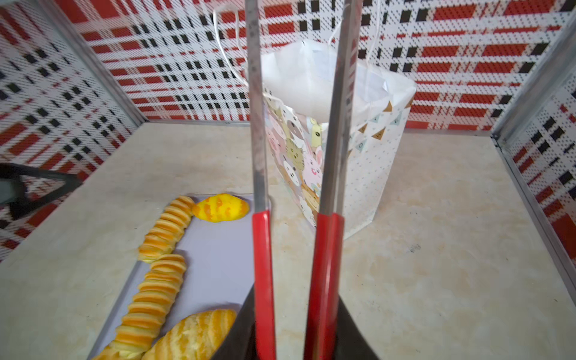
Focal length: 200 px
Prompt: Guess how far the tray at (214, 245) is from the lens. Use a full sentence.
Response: Looking through the camera, the tray at (214, 245) is about 423 mm away.

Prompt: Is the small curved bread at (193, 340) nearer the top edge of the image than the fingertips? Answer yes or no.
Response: No.

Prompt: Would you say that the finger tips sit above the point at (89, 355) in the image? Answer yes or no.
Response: Yes.

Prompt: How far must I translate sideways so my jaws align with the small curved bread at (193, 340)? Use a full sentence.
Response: Lining my fingers up with the small curved bread at (193, 340) takes a sideways move of 140 mm to the left.

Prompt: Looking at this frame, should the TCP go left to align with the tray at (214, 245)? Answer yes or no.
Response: yes

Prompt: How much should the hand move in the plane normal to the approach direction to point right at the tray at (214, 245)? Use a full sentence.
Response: Move the gripper 158 mm to the left and 225 mm down.

